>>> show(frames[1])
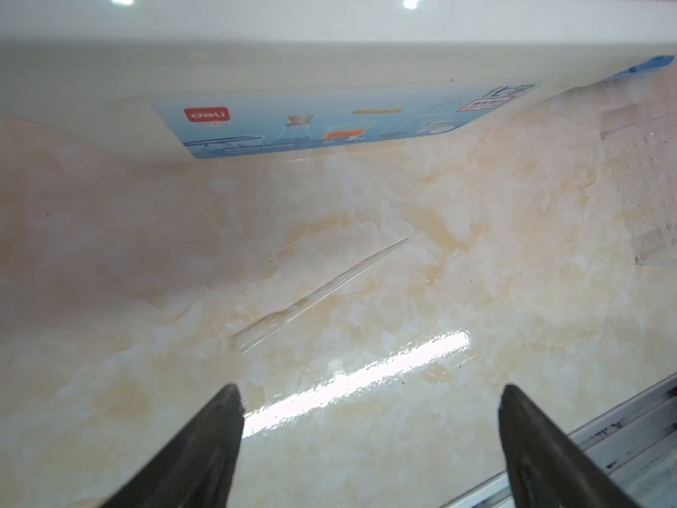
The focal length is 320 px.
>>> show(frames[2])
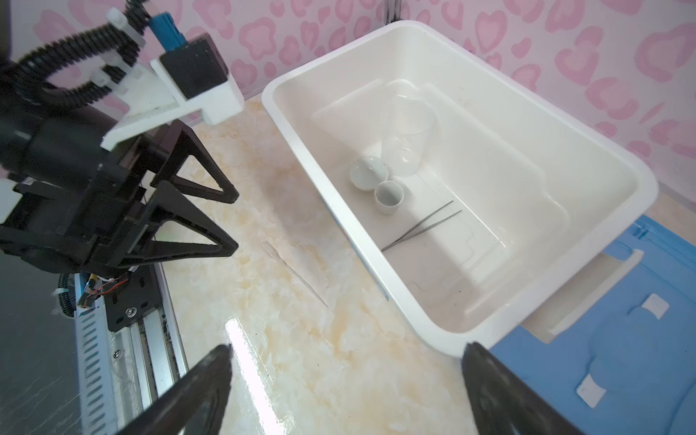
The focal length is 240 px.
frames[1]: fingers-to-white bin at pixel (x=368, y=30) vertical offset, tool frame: up 90 mm
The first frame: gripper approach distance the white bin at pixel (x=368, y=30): 18 mm
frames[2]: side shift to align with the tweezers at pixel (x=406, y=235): right 96 mm
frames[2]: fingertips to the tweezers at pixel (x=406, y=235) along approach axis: 258 mm
